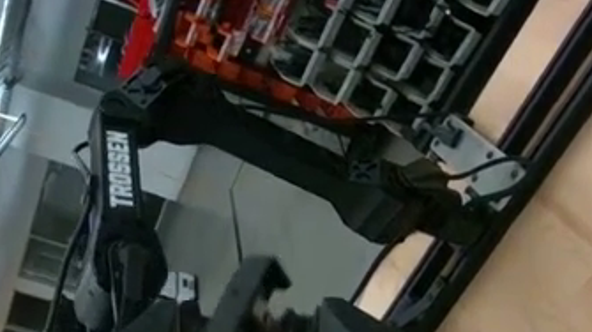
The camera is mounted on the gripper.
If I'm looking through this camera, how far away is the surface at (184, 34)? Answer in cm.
217.5 centimeters.
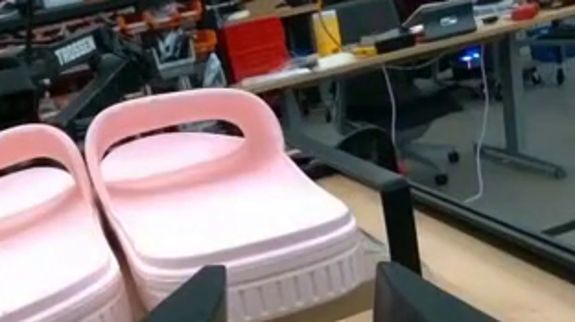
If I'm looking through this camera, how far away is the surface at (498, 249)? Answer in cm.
53.9 centimeters.
